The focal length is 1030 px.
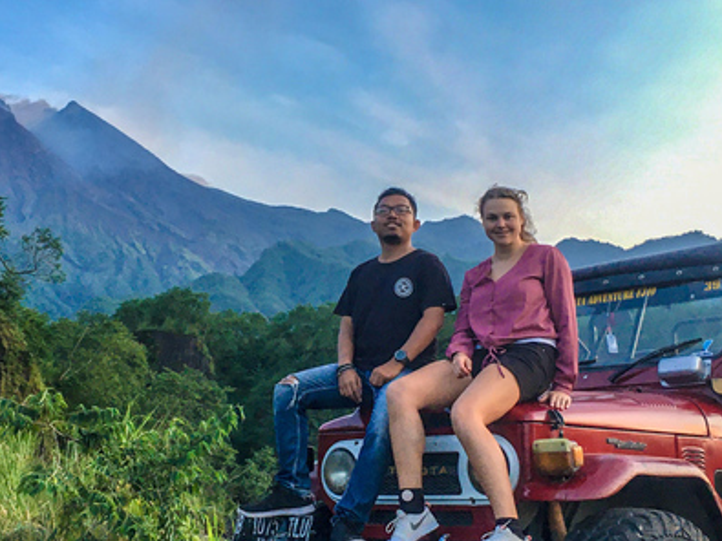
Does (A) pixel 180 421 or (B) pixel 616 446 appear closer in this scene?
(B) pixel 616 446

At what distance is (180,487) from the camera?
6.82 m

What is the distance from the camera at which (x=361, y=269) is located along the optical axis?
540 cm

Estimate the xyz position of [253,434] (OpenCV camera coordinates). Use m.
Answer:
(-4.61, 6.99, 43.68)

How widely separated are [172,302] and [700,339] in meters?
51.9

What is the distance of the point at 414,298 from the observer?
5.21m

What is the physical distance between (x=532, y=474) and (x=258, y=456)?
25560 millimetres

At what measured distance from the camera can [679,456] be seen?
4.72 metres

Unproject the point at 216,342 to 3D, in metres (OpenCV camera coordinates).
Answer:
(-7.87, 3.94, 55.85)

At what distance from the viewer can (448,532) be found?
14.5ft

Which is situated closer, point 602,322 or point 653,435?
point 653,435

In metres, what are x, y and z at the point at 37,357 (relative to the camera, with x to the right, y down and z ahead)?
(-9.53, 2.56, 29.99)

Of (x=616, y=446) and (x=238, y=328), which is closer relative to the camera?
(x=616, y=446)

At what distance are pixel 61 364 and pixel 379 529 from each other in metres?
28.9

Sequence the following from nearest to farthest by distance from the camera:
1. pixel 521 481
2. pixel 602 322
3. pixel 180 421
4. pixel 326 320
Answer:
pixel 521 481
pixel 602 322
pixel 180 421
pixel 326 320

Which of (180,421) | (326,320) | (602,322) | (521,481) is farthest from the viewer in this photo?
(326,320)

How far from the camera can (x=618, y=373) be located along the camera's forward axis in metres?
5.40

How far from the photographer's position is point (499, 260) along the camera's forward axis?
494cm

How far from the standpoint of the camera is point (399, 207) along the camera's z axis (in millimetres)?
5347

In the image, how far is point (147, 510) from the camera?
6.90 m

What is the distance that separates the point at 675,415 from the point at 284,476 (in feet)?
6.15

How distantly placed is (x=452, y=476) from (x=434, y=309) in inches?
38.0

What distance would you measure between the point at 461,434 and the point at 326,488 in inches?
41.6
